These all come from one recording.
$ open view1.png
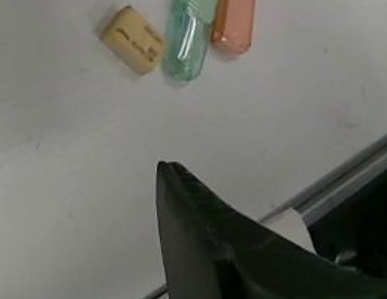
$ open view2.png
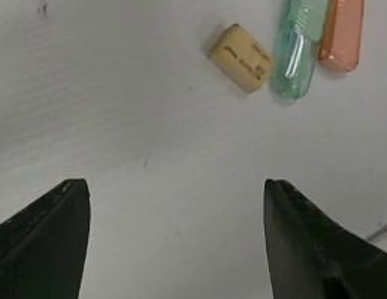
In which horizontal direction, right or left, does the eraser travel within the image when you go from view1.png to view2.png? right
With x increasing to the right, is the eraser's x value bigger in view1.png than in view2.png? no
